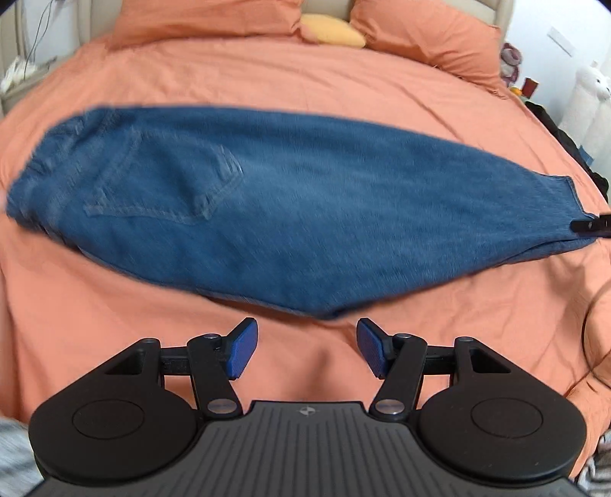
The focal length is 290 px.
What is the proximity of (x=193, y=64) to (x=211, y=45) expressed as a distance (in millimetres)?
194

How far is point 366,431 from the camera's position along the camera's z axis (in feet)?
0.173

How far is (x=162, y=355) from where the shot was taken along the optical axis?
8.5 centimetres

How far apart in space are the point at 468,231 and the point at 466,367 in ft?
0.872

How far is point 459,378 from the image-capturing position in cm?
6.8

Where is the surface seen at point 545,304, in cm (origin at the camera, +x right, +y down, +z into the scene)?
(29.6, 5.7, 25.4)

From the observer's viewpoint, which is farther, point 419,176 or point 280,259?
point 419,176

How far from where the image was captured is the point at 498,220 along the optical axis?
1.013ft

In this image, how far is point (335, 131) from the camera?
12.54 inches

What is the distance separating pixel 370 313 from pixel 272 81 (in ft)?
1.534

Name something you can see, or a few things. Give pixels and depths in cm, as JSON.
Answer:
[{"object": "blue jeans", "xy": [267, 199], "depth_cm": 24.5}, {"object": "yellow cushion", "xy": [332, 30], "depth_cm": 71.2}]

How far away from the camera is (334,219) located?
0.822ft

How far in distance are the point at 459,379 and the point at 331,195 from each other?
22.8 centimetres

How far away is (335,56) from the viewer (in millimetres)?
621

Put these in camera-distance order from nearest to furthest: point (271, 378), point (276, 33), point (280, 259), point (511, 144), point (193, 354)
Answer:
1. point (193, 354)
2. point (271, 378)
3. point (280, 259)
4. point (511, 144)
5. point (276, 33)

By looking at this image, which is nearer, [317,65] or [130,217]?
[130,217]

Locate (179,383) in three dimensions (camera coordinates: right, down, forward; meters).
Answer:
(-0.083, 0.082, 0.158)

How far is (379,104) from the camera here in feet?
1.525
